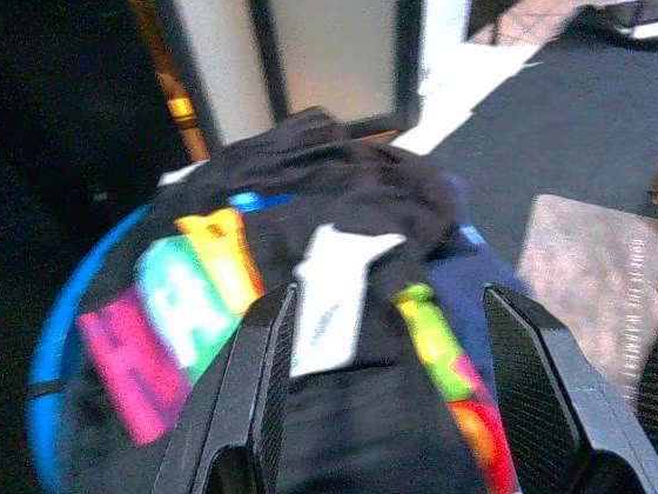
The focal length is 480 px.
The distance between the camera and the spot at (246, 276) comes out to 26.0 centimetres.
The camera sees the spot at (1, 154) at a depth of 33.6 centimetres.
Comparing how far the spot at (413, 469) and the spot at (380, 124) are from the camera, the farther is the spot at (380, 124).
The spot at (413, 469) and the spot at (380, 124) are 106.2 centimetres apart.
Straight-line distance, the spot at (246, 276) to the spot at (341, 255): 5.3 centimetres.
